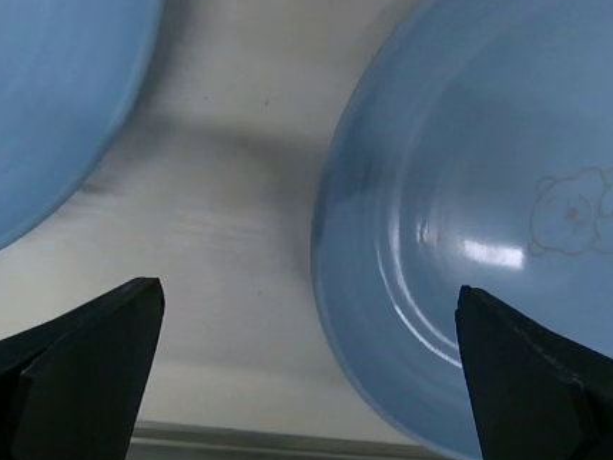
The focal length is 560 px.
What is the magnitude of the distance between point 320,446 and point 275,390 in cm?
3.7

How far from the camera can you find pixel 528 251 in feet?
0.652

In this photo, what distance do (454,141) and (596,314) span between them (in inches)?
3.84

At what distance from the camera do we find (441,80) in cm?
16.9

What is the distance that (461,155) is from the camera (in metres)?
0.181

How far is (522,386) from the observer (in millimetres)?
97

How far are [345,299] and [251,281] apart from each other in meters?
0.033

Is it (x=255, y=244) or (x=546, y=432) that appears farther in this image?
(x=255, y=244)

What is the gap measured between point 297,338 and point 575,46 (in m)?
0.134

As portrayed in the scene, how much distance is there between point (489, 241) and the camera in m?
0.195

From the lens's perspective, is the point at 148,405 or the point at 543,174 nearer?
the point at 543,174

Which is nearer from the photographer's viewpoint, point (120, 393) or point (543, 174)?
point (120, 393)

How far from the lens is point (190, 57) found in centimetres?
16.0

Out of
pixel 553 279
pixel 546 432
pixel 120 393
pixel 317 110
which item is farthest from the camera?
pixel 553 279

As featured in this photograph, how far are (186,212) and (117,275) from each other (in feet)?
0.107

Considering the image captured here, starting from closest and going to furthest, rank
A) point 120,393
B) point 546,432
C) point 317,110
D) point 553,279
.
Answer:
point 546,432 < point 120,393 < point 317,110 < point 553,279

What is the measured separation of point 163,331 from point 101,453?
84 millimetres

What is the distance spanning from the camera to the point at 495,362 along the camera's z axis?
113mm

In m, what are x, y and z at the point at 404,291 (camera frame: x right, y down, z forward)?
(0.035, 0.022, 0.201)

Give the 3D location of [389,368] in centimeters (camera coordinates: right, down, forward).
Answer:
(3.2, 5.2, 21.0)

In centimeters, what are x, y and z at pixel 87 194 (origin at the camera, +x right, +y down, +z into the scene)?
(-6.7, -1.1, 17.5)

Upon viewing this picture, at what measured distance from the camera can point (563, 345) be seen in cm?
9.7

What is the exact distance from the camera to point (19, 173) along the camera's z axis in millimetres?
157
